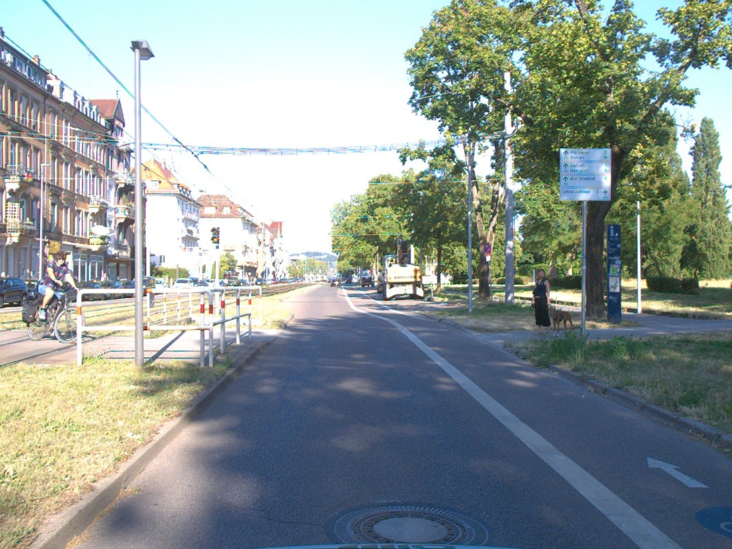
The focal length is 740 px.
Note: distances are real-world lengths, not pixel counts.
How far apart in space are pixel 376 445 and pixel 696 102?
17.3 m

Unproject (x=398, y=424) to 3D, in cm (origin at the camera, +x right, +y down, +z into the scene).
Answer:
(34, 150, 778)

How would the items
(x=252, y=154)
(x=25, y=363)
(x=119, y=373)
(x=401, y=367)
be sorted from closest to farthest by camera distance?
(x=119, y=373) → (x=25, y=363) → (x=401, y=367) → (x=252, y=154)

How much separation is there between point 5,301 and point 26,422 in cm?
3871

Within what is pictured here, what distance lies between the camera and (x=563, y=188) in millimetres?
15015

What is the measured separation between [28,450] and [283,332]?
14.4 metres

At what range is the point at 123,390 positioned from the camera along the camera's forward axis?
8843 millimetres

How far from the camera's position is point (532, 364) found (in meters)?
13.6

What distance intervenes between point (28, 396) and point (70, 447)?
9.43 ft

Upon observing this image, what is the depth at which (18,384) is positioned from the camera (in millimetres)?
9081

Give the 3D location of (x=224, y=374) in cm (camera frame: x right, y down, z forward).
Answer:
(-201, 135, 1050)

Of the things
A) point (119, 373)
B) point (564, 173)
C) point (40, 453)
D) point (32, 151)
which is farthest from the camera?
point (32, 151)

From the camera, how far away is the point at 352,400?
30.1ft

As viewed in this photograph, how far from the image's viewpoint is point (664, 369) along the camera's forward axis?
11.4m

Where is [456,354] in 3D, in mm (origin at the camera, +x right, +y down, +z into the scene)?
(1847, 1557, 15120)

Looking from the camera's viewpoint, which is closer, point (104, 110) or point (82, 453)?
point (82, 453)

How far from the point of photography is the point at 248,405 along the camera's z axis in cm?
879

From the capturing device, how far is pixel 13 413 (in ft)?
23.8

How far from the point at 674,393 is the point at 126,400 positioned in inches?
260

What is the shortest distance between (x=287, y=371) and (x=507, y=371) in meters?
3.66

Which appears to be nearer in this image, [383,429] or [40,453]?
[40,453]

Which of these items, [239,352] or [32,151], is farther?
[32,151]

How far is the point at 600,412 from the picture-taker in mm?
8782
